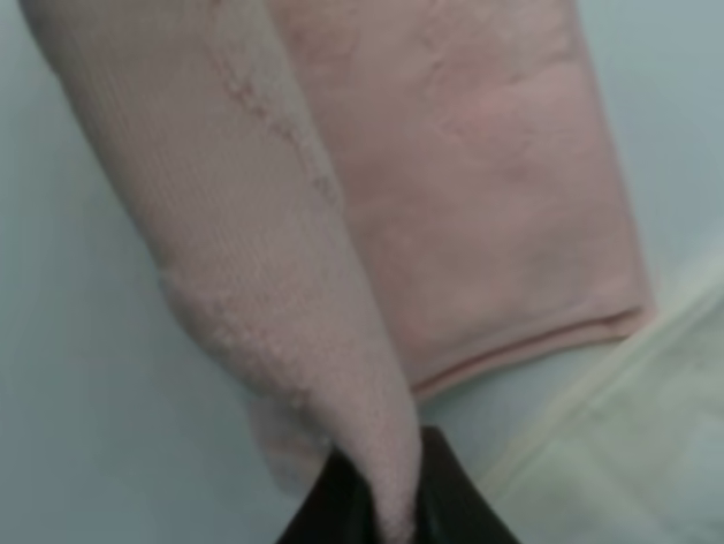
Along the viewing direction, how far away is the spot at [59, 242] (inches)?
The camera is 8.3 in from the spot at [59, 242].
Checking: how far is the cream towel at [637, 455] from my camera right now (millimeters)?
I'd estimate 218 mm.
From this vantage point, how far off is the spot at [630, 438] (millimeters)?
Somewhere near 218 mm.
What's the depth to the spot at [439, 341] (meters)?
0.210 m, roughly.
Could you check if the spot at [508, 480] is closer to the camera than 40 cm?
Yes
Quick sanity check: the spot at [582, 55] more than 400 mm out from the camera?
No
